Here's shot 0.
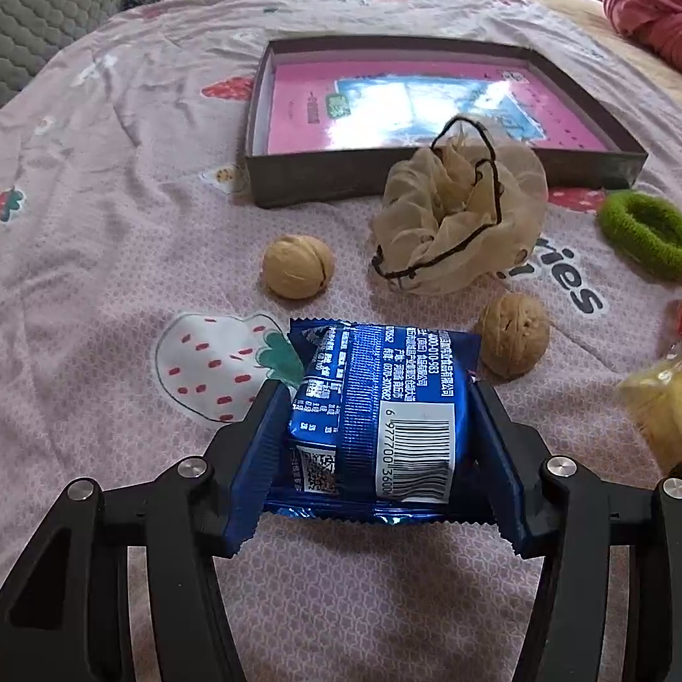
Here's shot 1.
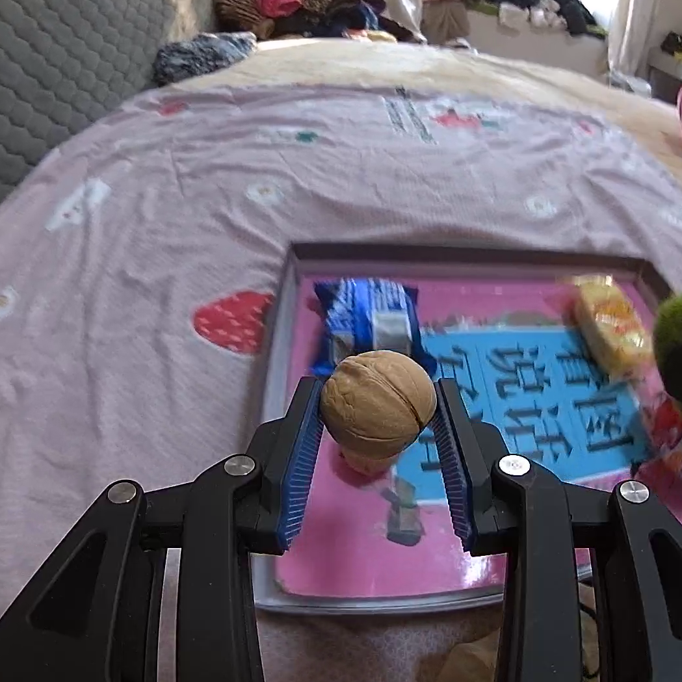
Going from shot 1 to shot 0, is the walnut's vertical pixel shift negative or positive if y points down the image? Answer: negative
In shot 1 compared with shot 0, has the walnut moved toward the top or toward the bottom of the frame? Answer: toward the bottom
